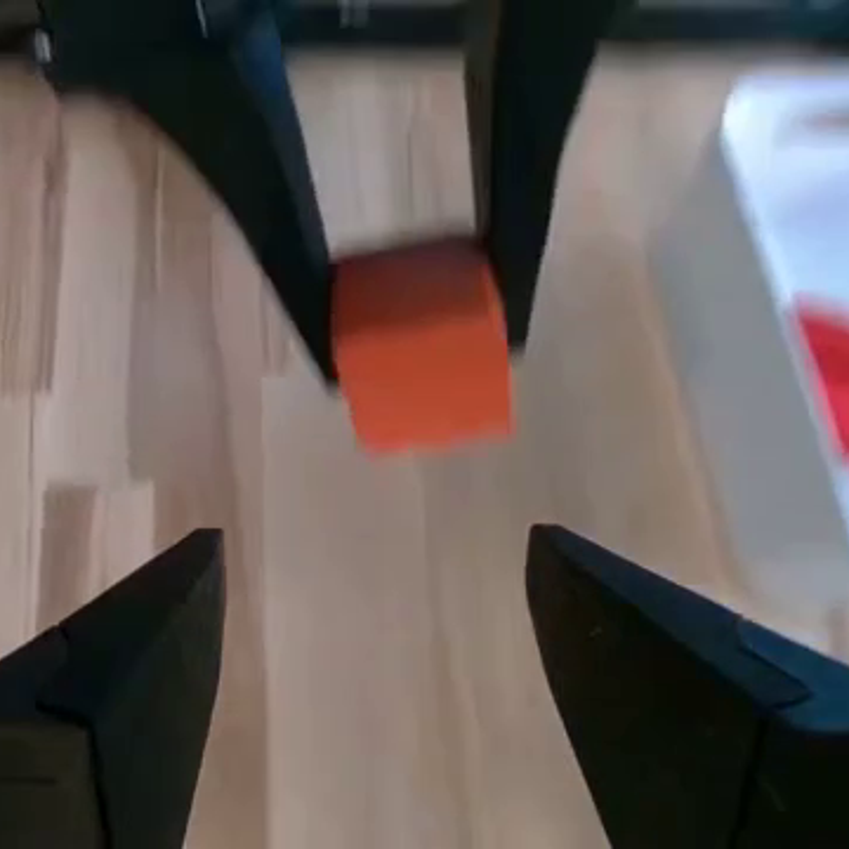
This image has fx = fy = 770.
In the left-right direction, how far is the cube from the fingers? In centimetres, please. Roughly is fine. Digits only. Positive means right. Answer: 1
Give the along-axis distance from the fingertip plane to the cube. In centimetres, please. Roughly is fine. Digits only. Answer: 5
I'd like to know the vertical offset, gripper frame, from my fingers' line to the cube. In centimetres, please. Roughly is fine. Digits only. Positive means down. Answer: -2
